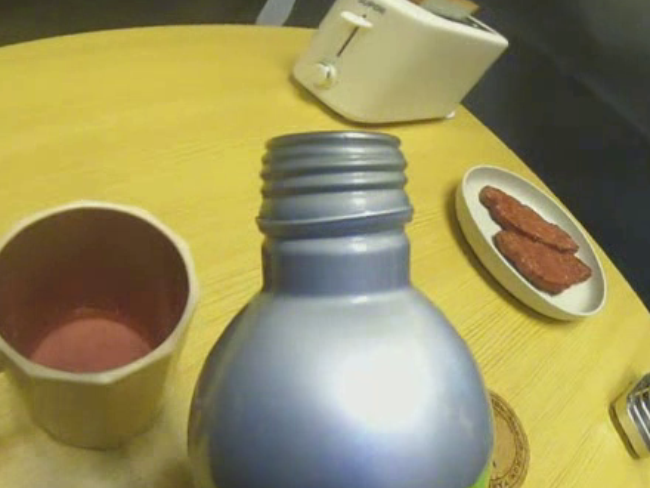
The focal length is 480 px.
Tell me how far into the scene the beige cup @ 87,321 sits, measured from the camera. Report lengths in millimeters. Number only. Answer: 241
Depth estimate for the silver bottle @ 337,411, please. Report lengths in millimeters. Number only. Answer: 68
Is the separation between point 250,30 and the camera under 1600 mm? Answer: Yes.
Report the point-to-point distance between the pale yellow wood-grain table @ 48,113 and the wooden table @ 107,113. Report lengths in millimeters. Number only. Answer: 63
please estimate depth for the coaster @ 507,447
Report lengths in millimeters. Number only. Answer: 287
Distance from camera: which is greater, point 151,376 or the wooden table @ 107,113? Answer: wooden table @ 107,113
Which is the more faraway one, point 77,314 or the pale yellow wood-grain table @ 48,113? Answer: pale yellow wood-grain table @ 48,113
